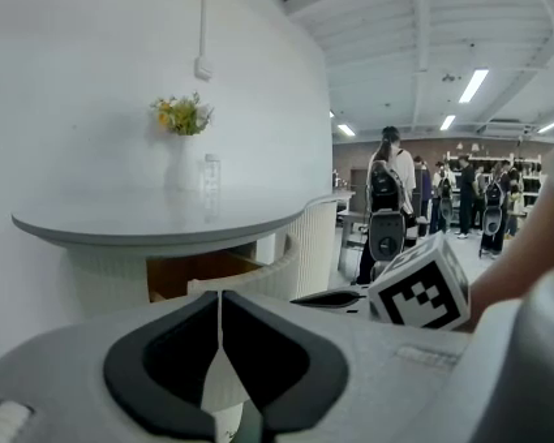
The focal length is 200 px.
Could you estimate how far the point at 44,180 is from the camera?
1.028 feet

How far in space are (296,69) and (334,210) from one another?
56.09 inches

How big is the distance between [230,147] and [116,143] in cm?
57.0

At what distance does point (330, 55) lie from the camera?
2357 mm

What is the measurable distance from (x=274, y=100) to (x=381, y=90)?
11.966ft

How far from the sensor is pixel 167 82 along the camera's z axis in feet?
1.961

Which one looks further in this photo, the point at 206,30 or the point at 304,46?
the point at 304,46

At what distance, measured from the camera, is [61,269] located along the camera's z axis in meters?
0.381

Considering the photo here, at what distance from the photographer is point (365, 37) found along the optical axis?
1.926 metres

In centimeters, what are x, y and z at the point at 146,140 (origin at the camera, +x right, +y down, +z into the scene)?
(-47.3, -30.1, 58.1)

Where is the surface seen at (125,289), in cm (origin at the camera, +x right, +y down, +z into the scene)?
(-19.3, 9.9, 20.7)

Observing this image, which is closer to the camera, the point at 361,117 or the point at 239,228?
the point at 239,228

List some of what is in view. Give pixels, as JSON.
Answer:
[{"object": "drawer", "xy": [260, 272]}]

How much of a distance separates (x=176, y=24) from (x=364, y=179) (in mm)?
2634

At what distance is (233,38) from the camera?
0.859m

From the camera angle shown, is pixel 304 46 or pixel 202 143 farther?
pixel 304 46

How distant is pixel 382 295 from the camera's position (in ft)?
0.524

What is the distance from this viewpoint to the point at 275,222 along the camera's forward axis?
0.213m
